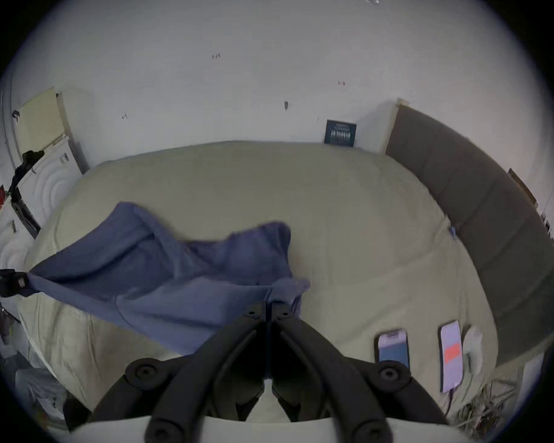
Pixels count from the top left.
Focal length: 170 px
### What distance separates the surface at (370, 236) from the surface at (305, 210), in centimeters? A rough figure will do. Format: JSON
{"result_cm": 18}

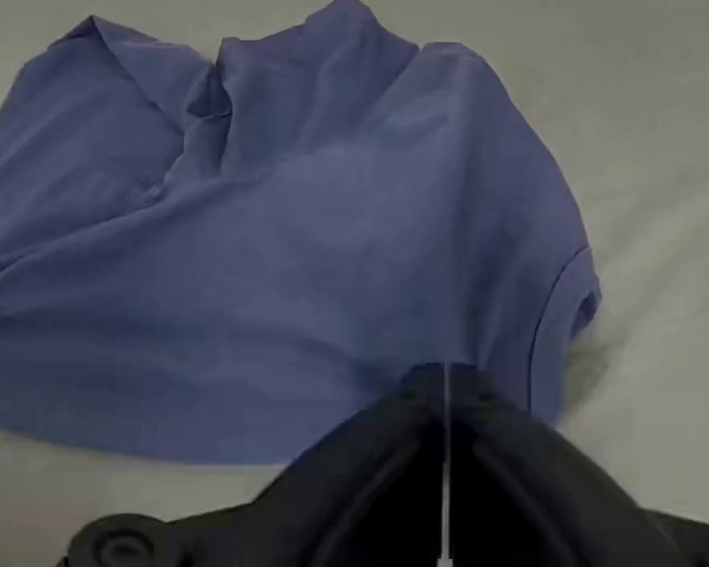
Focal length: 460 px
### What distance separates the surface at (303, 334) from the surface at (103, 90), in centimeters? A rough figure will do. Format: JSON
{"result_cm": 31}

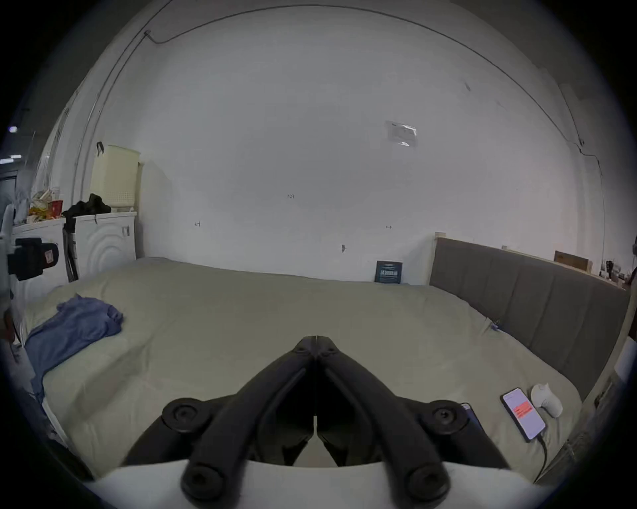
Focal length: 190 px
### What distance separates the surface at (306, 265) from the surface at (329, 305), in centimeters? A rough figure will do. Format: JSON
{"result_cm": 44}

